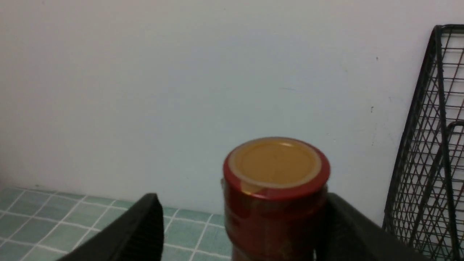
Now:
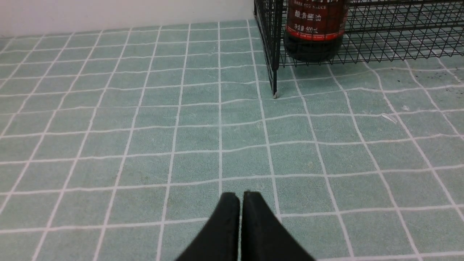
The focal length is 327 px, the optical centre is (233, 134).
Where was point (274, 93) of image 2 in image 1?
out of view
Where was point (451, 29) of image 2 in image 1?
out of view
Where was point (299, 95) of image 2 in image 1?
out of view
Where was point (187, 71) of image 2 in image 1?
out of view
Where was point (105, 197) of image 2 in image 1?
out of view
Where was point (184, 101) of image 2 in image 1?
out of view
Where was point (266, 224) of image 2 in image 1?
on the gripper
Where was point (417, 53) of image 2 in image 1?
out of view
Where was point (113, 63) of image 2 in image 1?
out of view
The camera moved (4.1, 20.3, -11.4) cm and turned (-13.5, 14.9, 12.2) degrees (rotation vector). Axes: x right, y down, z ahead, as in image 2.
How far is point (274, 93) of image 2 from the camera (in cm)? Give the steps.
Match in image 1: out of view, so can't triangulate
Estimated depth ≈ 37.4 cm
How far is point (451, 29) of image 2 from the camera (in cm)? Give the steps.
Match in image 1: out of view, so can't triangulate
Estimated depth ≈ 49.1 cm
